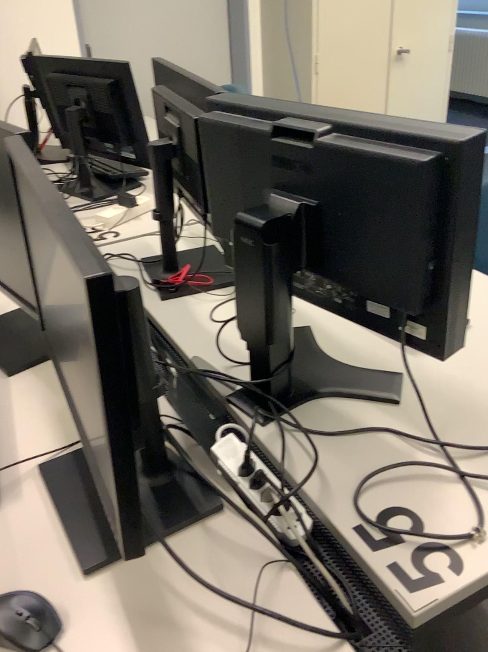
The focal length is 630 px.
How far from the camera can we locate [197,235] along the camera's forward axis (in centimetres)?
194

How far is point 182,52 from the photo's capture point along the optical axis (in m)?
3.60

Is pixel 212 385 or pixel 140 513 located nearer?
pixel 140 513

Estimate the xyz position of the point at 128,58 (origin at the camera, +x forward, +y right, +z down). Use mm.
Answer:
(3419, -630, -1460)

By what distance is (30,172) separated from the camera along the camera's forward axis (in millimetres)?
922

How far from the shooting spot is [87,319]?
69 centimetres

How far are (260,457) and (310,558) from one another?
7.4 inches

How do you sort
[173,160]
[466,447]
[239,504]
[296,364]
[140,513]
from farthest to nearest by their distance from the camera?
[173,160], [296,364], [466,447], [239,504], [140,513]

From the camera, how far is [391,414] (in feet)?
3.81

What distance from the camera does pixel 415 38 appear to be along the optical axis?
11.5 feet

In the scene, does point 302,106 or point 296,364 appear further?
point 296,364

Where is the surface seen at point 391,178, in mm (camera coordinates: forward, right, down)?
(884, 207, -206)

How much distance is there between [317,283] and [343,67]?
2.62 m

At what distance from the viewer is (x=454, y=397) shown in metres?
1.20

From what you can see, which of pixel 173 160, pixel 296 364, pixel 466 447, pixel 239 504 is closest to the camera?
pixel 239 504

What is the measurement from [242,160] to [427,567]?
2.34 feet

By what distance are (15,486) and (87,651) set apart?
0.34 metres

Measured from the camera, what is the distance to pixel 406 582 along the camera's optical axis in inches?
34.1

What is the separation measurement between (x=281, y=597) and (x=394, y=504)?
24cm

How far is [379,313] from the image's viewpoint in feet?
3.55

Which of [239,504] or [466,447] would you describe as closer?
[239,504]

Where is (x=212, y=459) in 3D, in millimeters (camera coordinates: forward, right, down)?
(1076, -53, 224)

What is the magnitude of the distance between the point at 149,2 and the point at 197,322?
260 centimetres
